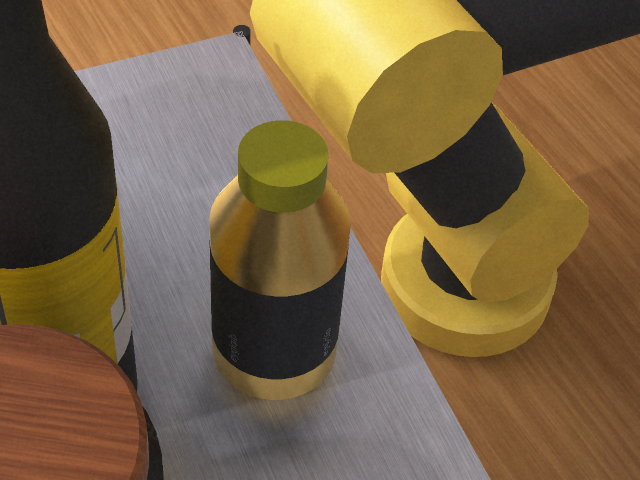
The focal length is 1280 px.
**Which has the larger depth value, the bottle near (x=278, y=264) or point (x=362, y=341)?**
point (x=362, y=341)

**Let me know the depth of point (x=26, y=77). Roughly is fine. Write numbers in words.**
thirty-five centimetres

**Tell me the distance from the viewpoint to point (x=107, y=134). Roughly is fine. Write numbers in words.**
thirty-nine centimetres

